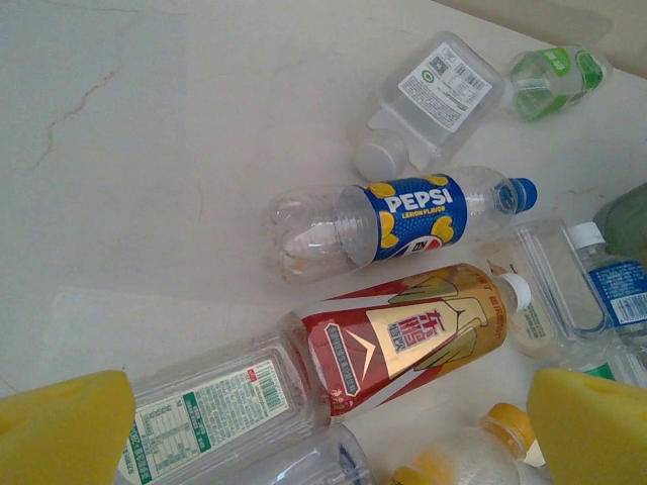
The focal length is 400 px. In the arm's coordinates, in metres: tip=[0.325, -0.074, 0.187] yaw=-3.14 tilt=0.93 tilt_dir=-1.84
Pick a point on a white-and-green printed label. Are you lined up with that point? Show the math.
White-and-green printed label: pixel (178, 428)
Going straight down, the gripper lands at: (251, 408)
Offset right in the image ~ -0.032 m
Offset up in the image ~ -0.009 m
Image right, in the arm's axes = (cos(yaw), sin(yaw)) = (cos(-3.14), sin(-3.14)) = (-1.000, -0.002)
Image up, in the arm's axes = (-sin(yaw), cos(yaw)) = (0.002, -1.000)
Move = offset right * image right + offset up * image up = -0.032 * (-1.000, -0.002) + (-0.009) * (0.002, -1.000) = (0.032, 0.009) m
Target = tip + move = (0.325, -0.074) + (0.032, 0.009) = (0.357, -0.065) m
Distance to move = sqrt(0.032**2 + 0.009**2) = 0.033 m
Lined up (within 0.02 m)? 0.033 >= 0.02, so no
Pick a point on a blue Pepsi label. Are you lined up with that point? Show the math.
Blue Pepsi label: pixel (421, 211)
Going straight down, the gripper lands at: (251, 408)
Offset right in the image ~ 0.106 m
Offset up in the image ~ 0.124 m
Image right, in the arm's axes = (cos(yaw), sin(yaw)) = (cos(-3.14), sin(-3.14)) = (-1.000, -0.002)
Image up, in the arm's axes = (-sin(yaw), cos(yaw)) = (0.002, -1.000)
Move = offset right * image right + offset up * image up = 0.106 * (-1.000, -0.002) + 0.124 * (0.002, -1.000) = (-0.106, -0.124) m
Target = tip + move = (0.325, -0.074) + (-0.106, -0.124) = (0.219, -0.198) m
Distance to move = sqrt((-0.106)**2 + (-0.124)**2) = 0.163 m
Lined up (within 0.02 m)? 0.163 >= 0.02, so no
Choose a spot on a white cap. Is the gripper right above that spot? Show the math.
White cap: pixel (382, 154)
Going straight down, the gripper lands at: (251, 408)
Offset right in the image ~ 0.088 m
Offset up in the image ~ 0.178 m
Image right, in the arm's axes = (cos(yaw), sin(yaw)) = (cos(-3.14), sin(-3.14)) = (-1.000, -0.002)
Image up, in the arm's axes = (-sin(yaw), cos(yaw)) = (0.002, -1.000)
Move = offset right * image right + offset up * image up = 0.088 * (-1.000, -0.002) + 0.178 * (0.002, -1.000) = (-0.088, -0.178) m
Target = tip + move = (0.325, -0.074) + (-0.088, -0.178) = (0.237, -0.252) m
Distance to move = sqrt((-0.088)**2 + (-0.178)**2) = 0.199 m
Lined up (within 0.02 m)? 0.199 >= 0.02, so no
